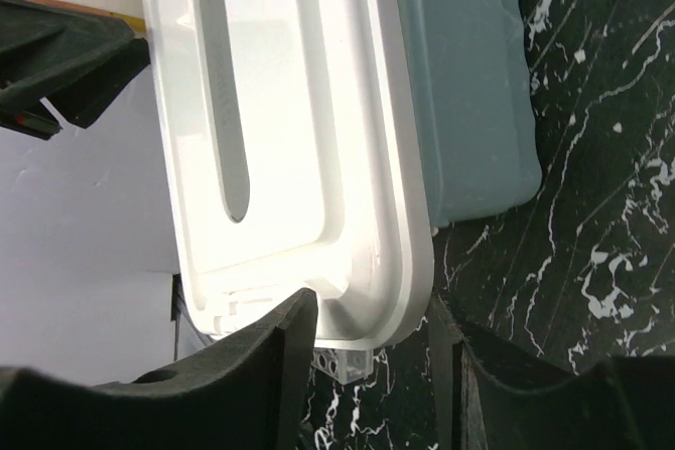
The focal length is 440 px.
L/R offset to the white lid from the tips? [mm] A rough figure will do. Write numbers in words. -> Left twenty-six millimetres
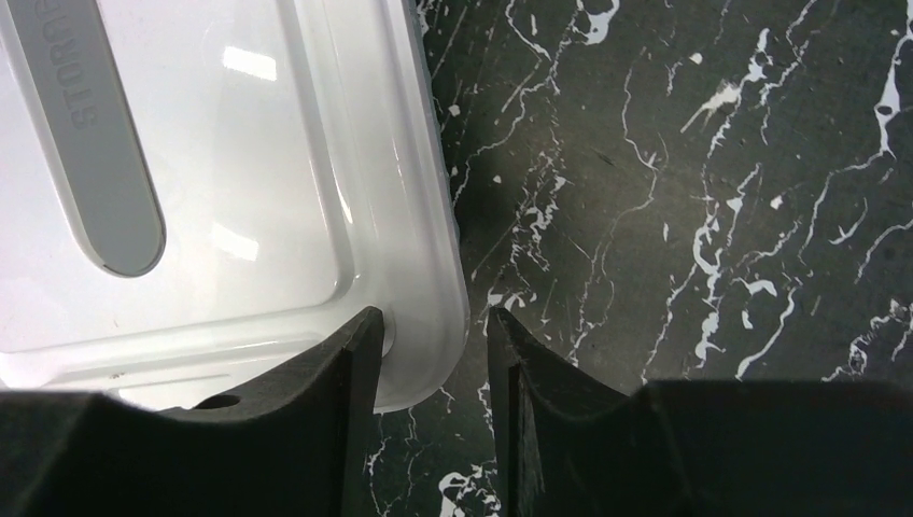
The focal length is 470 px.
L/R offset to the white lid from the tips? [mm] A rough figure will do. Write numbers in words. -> Left fifty millimetres
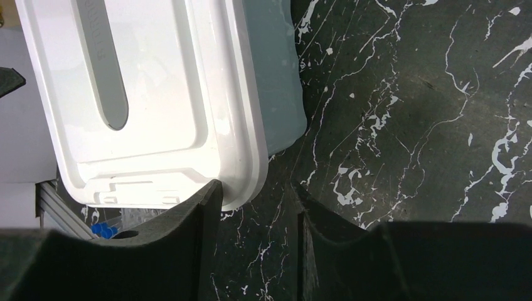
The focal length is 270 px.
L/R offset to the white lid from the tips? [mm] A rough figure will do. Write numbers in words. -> Left thirty-six millimetres
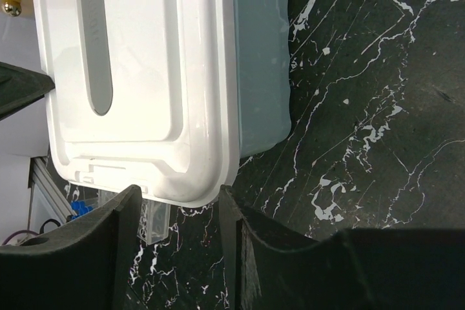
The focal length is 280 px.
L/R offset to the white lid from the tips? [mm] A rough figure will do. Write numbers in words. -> Left twelve millimetres
